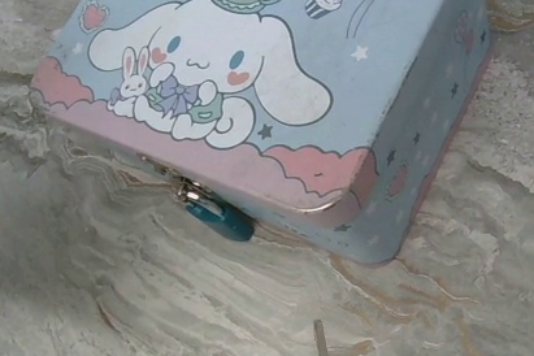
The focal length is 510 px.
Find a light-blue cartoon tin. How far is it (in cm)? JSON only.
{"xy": [289, 74], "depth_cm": 17.8}
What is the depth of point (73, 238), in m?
0.294
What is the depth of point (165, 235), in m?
0.271
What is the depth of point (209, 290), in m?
0.251
